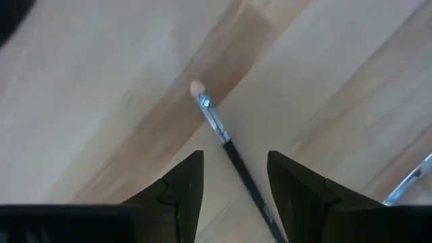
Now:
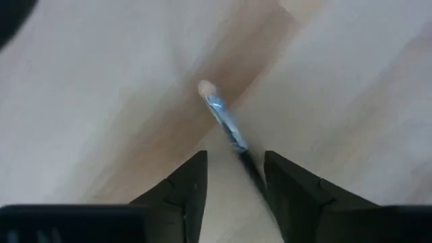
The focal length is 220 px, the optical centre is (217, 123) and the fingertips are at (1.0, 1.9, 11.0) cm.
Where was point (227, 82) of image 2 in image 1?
[215, 81]
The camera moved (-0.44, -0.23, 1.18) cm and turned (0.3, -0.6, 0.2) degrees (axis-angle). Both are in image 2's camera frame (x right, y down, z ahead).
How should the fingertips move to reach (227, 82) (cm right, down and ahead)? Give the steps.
Same point in image 1: (215, 81)
Lens distortion: small
Corrected for the turn = (215, 81) rotated by (-0.3, 0.6, -0.2) degrees = (217, 82)
Parallax in x = 217 - 227 = -10 px
Pixels from centre = 217 - 217 = 0 px
Depth = (focal length * move right - pixels from centre * move ahead) / parallax = (220 * (-0.44) - 0 * 1.18) / (-10) = (-96.8 - 0) / (-10) = -96.8 / (-10) = 9.7 cm
Right of the camera = (x - centre x) * depth / focal length = (227 - 217) * 9.7 / 220 = 0.4 cm
Down from the camera = (y - centre y) * depth / focal length = (82 - 123) * 9.7 / 220 = -1.8 cm
Offset = (right, down, depth) - fingertips = (0.4, -1.8, 9.7) - (1.0, 1.9, 11.0) = (-0.6, -3.7, -1.3) cm
If I closed now, would that point be between the fingertips? no
